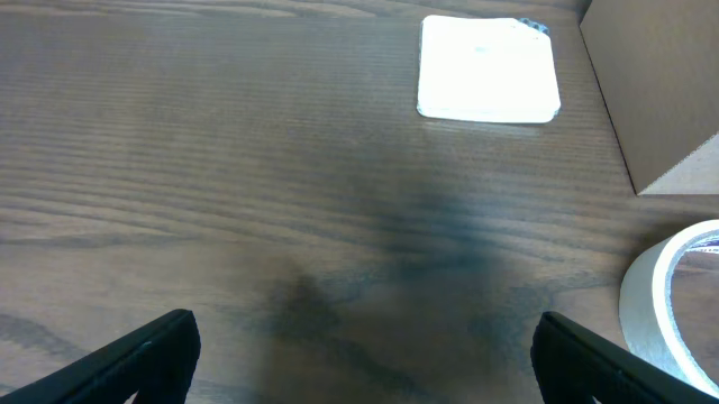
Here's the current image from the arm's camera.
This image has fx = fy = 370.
**Question:** Does the box @ (649, 37) come after or before the image centre in a left-to-right scan?
**Answer:** after

**Question:** To slide the pale tape roll @ (649, 330) to the horizontal centre of the photo, which way should it move, right or left?
**Answer:** left

**Question:** If a tool sits on the right side of the pale tape roll @ (649, 330) in the camera's view and pushes it sideways, will the pale tape roll @ (649, 330) move away from the gripper?
**Answer:** no

